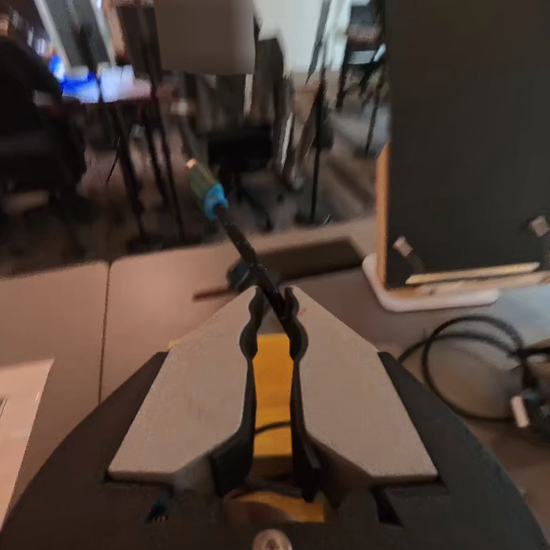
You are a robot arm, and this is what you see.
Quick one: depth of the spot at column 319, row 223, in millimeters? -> I'd estimate 2371mm.
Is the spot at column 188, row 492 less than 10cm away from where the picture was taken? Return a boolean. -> true
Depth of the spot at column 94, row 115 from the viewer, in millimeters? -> About 3618mm.
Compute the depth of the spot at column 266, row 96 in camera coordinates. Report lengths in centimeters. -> Looks like 179.7cm.
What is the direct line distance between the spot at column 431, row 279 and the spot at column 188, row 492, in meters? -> Best guess: 0.522m.
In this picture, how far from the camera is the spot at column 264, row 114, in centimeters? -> Approximately 180.0cm.
